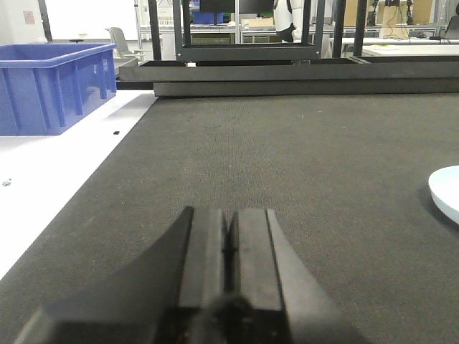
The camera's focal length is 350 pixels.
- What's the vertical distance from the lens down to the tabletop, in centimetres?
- The camera is at 21.6 cm.
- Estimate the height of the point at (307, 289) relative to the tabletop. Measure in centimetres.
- It's 15.9 cm up.
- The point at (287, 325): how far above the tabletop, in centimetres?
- It's 16.2 cm up.
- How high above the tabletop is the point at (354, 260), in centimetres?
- Its height is 0.0 cm.
